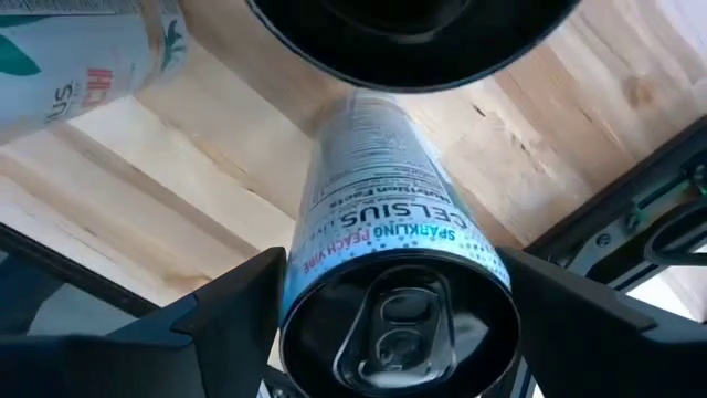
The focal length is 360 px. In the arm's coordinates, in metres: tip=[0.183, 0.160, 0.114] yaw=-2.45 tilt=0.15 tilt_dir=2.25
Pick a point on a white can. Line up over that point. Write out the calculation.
White can: at (380, 210)
Where the gripper would land: (394, 259)
Error right in the picture ~ -0.006 m
Error up in the picture ~ 0.024 m
Picture right, in the arm's axes = (cos(yaw), sin(yaw)) = (cos(-2.45), sin(-2.45)) = (-0.770, -0.638)
Picture up, in the arm's axes = (-sin(yaw), cos(yaw)) = (0.638, -0.770)
Move = error right * picture right + error up * picture up = -0.006 * (-0.770, -0.638) + 0.024 * (0.638, -0.770) = (0.020, -0.015) m
New position = tip + move = (0.183, 0.160) + (0.020, -0.015) = (0.203, 0.145) m
Length of the move = sqrt(0.020**2 + (-0.015)**2) = 0.025 m
Lined up before moving (within 0.02 m)? 0.025 >= 0.02, so no
